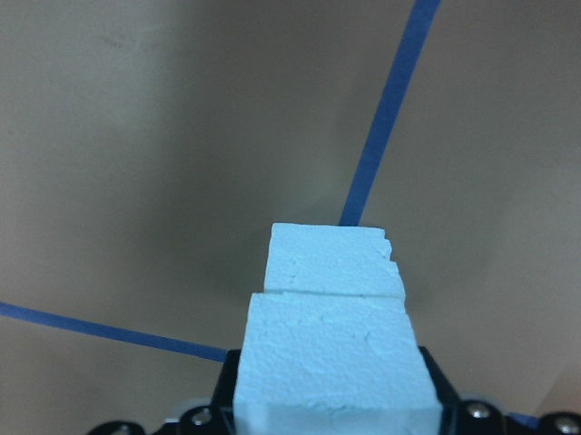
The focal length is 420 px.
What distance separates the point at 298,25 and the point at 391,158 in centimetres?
7.4

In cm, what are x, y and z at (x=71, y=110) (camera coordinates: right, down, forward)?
(-10.5, -5.2, 19.9)

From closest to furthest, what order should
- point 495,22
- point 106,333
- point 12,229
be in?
point 495,22 < point 12,229 < point 106,333

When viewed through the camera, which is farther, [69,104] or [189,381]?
[189,381]

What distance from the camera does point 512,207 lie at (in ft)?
0.70

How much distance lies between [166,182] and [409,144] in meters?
0.12

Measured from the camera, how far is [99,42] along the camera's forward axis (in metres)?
0.18

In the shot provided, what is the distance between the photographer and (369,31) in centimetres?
18.0

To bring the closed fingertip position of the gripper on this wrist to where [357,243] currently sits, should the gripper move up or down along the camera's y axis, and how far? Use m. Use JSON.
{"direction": "up", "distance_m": 0.046}

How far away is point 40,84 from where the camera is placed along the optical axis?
194 millimetres

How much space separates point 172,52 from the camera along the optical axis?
0.19 metres

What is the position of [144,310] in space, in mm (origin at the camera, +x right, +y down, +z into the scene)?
(-87, 54, 247)

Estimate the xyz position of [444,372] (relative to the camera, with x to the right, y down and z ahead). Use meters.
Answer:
(0.047, 0.048, 0.132)

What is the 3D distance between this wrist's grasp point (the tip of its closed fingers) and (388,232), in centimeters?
8.7

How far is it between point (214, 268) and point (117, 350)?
0.09 metres

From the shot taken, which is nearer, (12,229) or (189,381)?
(12,229)

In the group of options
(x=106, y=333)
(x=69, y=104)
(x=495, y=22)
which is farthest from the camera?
(x=106, y=333)

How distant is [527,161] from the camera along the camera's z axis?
0.663 feet

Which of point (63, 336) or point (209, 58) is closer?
point (209, 58)

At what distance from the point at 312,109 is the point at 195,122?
0.06 m

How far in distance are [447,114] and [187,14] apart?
0.12m

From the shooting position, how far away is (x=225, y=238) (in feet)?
0.74

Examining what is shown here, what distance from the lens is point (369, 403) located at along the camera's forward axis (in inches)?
4.72

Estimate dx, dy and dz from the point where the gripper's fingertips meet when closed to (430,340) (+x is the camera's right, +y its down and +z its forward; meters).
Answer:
(0.069, 0.014, 0.089)

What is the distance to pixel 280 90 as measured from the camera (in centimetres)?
19.2

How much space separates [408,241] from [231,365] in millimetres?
121

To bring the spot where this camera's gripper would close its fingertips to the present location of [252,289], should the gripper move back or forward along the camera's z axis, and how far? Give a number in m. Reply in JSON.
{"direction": "forward", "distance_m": 0.078}
